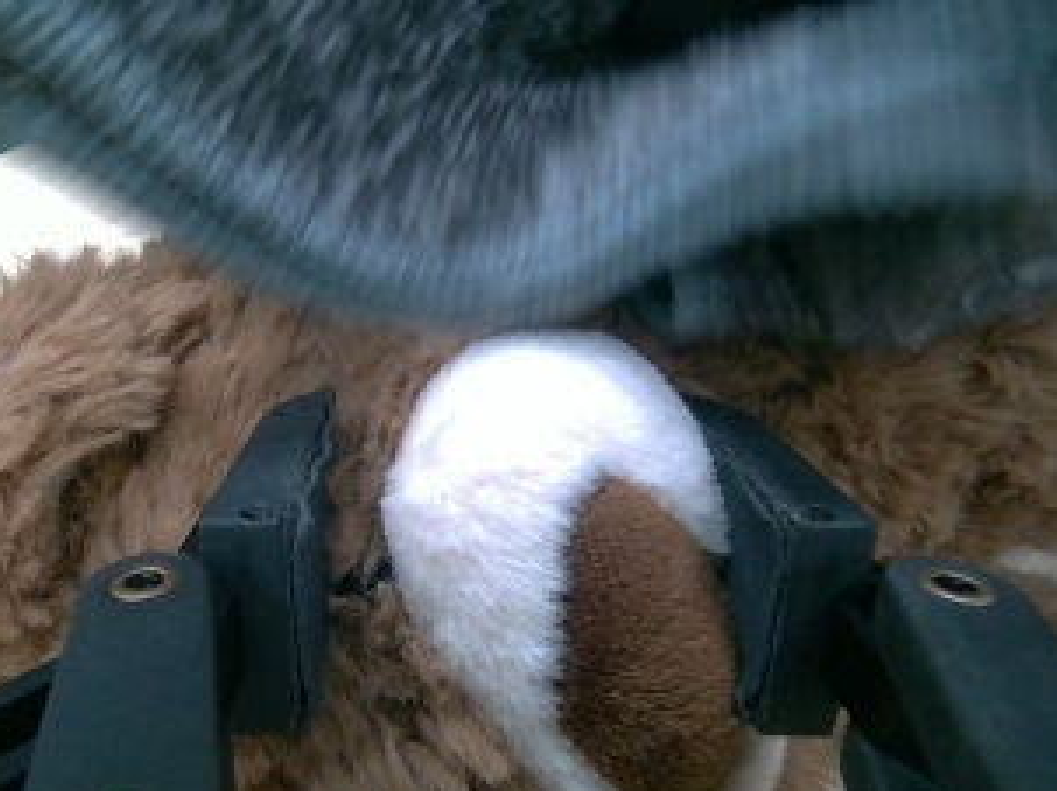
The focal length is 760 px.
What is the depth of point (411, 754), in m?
0.080
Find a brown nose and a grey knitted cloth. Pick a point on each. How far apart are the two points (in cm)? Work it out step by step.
Brown nose: pixel (645, 645), depth: about 7.5 cm
Grey knitted cloth: pixel (470, 159), depth: about 10.3 cm
Difference in the image plane: about 6.0 cm
Depth difference = 10.3 - 7.5 = 2.8 cm
Distance = sqrt(difference in the image plane^2 + depth difference^2) = sqrt(6.0^2 + 2.8^2) = 6.6 cm
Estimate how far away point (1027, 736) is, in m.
0.049
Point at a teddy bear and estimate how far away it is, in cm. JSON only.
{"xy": [50, 456], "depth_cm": 8.8}
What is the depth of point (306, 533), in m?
0.077
